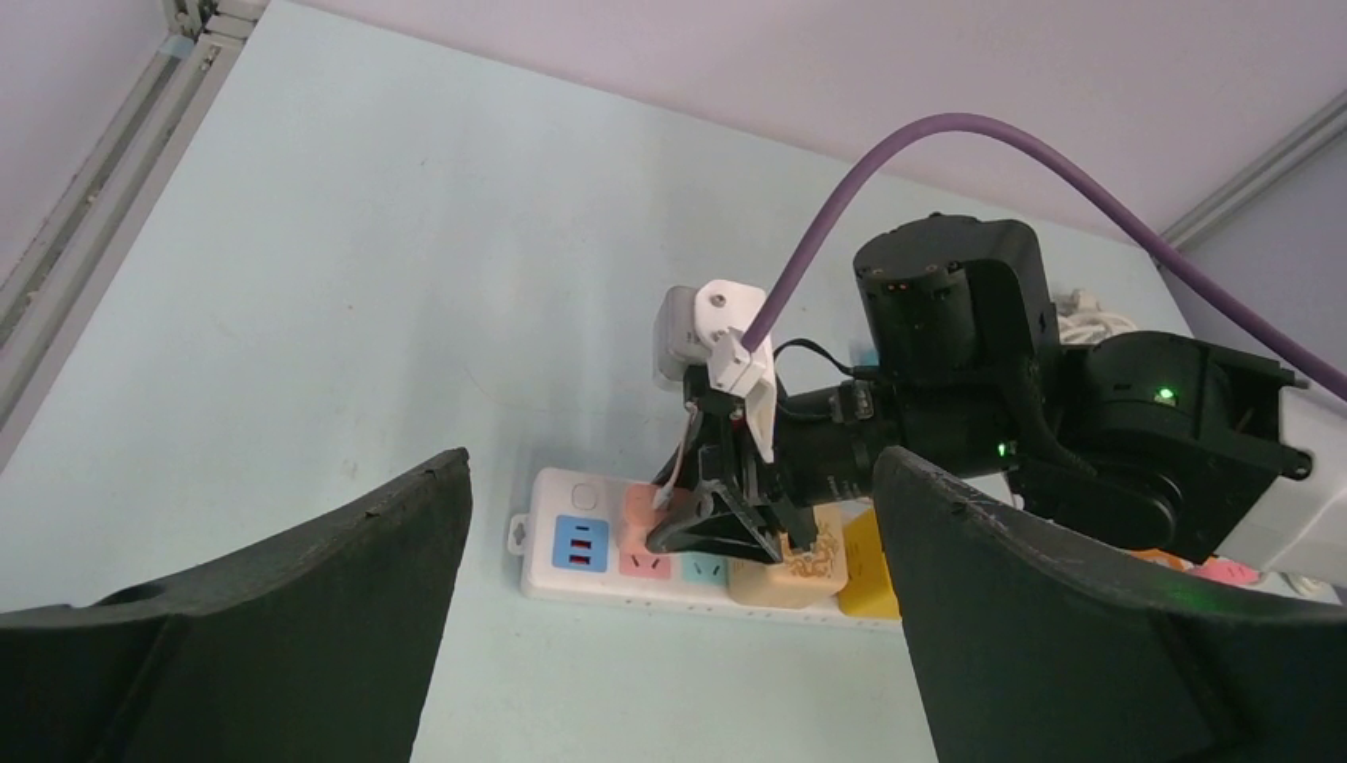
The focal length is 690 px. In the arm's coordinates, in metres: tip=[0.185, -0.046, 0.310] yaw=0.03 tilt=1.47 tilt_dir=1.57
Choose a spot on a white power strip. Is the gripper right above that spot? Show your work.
White power strip: at (577, 571)
Where the gripper would land: (505, 703)
Gap right in the picture ≈ 0.030 m
Gap up in the picture ≈ 0.072 m
Picture right, in the arm's axes = (cos(yaw), sin(yaw)) = (cos(0.03), sin(0.03)) = (1.000, 0.030)
Picture up, in the arm's axes = (-sin(yaw), cos(yaw)) = (-0.030, 1.000)
Move = gap right × picture right + gap up × picture up = 0.030 × (1.000, 0.030) + 0.072 × (-0.030, 1.000) = (0.028, 0.073) m
Goal = tip + move = (0.185, -0.046) + (0.028, 0.073) = (0.213, 0.027) m
Distance to move = √(0.028² + 0.073²) = 0.078 m
Lined up (within 0.02 m)? 0.078 ≥ 0.02, so no
